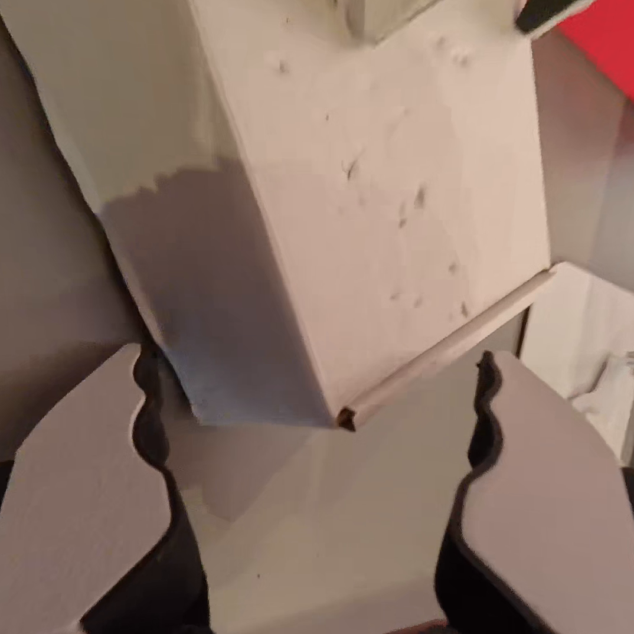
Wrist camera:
i need the depth for the box at (393, 247)
Tell me briefly. 11.9 centimeters.
What's the camera depth reading for pixel (253, 466)? Answer in a sentence. The camera is 16.4 centimeters from pixel (253, 466).
Is pixel (572, 105) nearer to the point the photo was taken from than pixel (33, 284)? Nope
Can you estimate how far pixel (33, 284) is from the box at (393, 247)? Tell me briefly. About 9.1 centimeters, straight-line.
